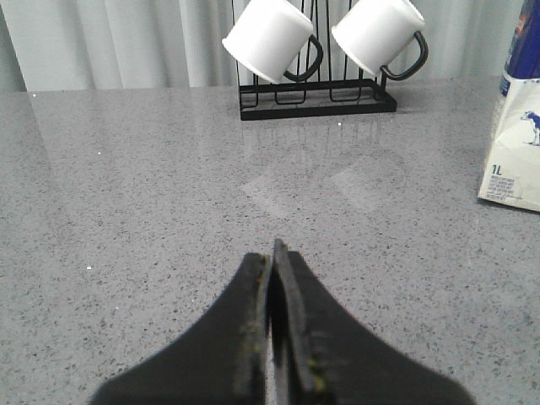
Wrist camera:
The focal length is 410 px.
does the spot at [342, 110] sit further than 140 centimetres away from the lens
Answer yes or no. No.
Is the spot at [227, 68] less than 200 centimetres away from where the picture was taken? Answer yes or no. Yes.
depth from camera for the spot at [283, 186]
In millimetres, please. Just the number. 416
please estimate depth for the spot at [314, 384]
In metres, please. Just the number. 0.061
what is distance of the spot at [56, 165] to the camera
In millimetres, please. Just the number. 480
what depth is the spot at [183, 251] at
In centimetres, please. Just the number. 33.1
